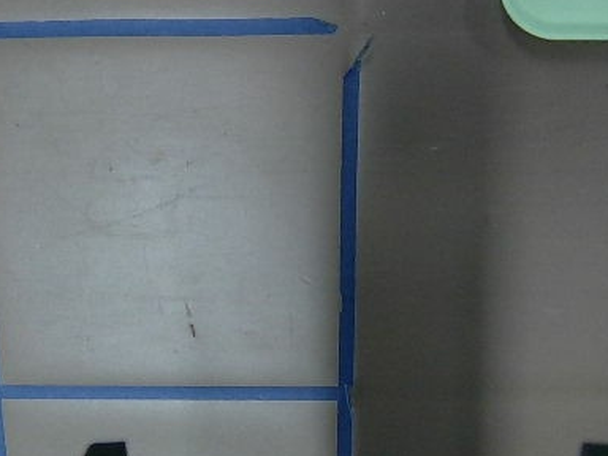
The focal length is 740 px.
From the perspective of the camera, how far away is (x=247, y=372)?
1.625ft

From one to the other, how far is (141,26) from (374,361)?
0.260 meters

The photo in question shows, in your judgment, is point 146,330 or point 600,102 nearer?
point 600,102

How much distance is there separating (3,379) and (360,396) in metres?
0.242

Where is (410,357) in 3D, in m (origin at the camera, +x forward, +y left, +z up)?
(0.492, -0.070, -0.085)

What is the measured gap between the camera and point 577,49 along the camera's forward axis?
0.447 m

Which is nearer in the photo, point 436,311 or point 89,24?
point 89,24

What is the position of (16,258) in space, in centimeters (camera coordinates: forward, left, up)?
(47.8, 18.7, -2.0)

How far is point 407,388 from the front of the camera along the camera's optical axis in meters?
0.497

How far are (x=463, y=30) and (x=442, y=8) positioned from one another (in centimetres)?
1.8

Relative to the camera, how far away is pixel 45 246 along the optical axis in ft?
1.562

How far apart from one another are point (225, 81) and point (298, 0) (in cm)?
6.5

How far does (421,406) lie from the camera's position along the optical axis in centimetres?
50.0

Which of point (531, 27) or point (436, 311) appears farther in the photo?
point (436, 311)

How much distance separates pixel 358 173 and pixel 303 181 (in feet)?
0.115

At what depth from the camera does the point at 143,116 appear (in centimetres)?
45.6

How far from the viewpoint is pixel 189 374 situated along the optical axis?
49.6cm

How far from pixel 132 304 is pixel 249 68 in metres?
0.171

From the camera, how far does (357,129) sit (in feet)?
1.501

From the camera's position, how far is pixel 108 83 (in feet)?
1.482

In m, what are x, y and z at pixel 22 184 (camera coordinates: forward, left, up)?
(0.467, 0.179, 0.028)
